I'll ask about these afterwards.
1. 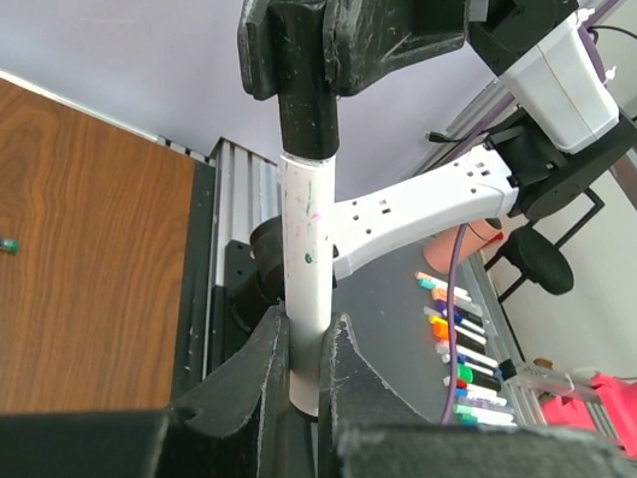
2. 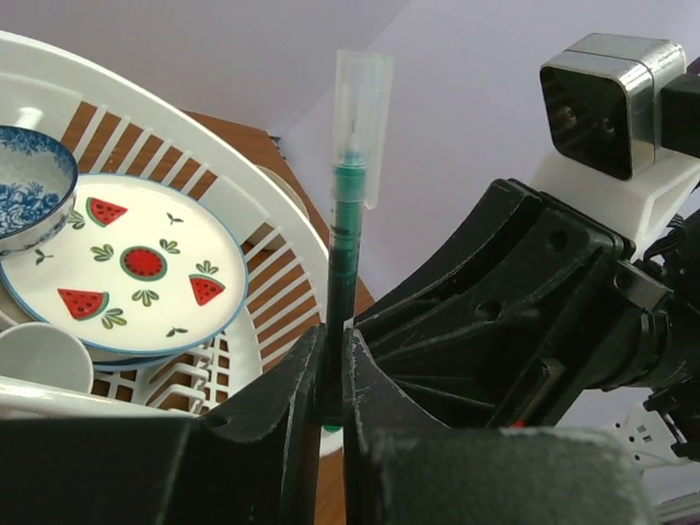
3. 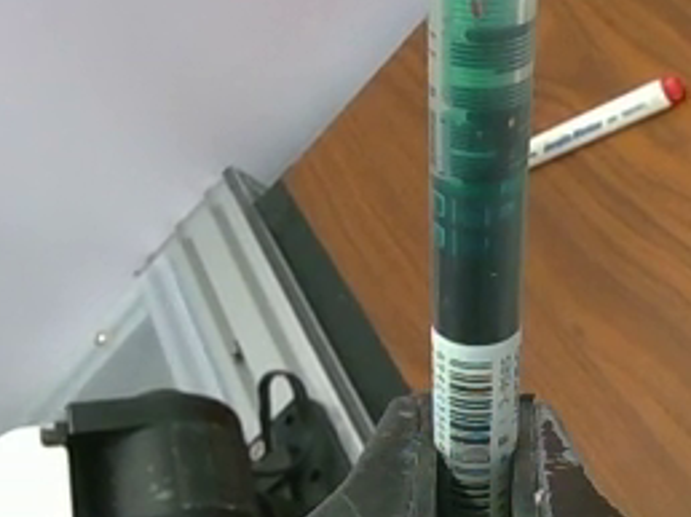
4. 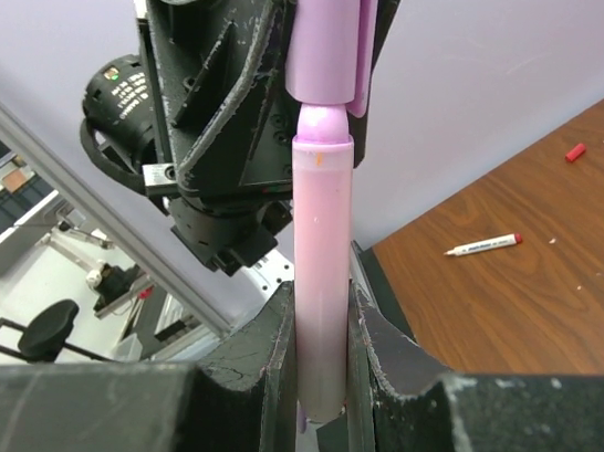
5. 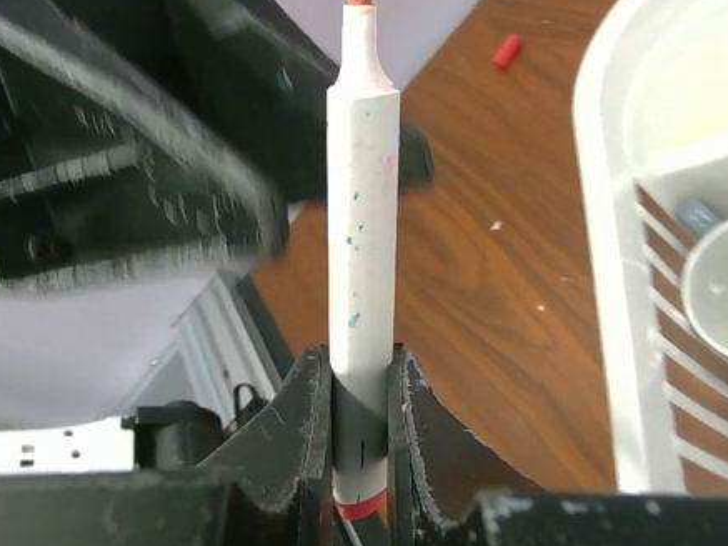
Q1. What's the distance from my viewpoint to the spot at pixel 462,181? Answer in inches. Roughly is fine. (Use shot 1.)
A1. Maybe 18 in.

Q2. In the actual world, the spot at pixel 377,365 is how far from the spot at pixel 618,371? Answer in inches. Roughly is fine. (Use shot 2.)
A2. Around 5 in, point to point.

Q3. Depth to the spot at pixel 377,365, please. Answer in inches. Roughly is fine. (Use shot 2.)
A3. Close to 4 in.

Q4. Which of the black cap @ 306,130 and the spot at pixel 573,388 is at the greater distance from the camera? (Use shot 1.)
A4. The farther one is the spot at pixel 573,388.

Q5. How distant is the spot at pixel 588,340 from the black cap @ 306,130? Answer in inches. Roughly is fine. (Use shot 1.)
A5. Best guess: 97 in.

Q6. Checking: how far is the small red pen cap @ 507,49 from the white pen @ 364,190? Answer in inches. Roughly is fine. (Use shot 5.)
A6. 21 in or so.

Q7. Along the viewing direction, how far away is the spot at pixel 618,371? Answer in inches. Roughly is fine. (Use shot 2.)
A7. Its depth is about 7 in.

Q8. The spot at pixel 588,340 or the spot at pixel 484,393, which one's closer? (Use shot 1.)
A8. The spot at pixel 484,393, I think.

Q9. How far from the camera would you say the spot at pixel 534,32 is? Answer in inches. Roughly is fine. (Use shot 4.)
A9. About 26 in.

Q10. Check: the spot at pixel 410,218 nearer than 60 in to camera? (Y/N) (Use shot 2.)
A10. Y.

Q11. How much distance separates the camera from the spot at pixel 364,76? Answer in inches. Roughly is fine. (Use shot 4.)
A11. I'd estimate 4 in.

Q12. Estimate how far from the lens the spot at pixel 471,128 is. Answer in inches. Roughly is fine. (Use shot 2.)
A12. Approximately 32 in.

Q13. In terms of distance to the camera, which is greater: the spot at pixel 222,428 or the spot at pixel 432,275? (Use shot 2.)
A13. The more distant is the spot at pixel 432,275.

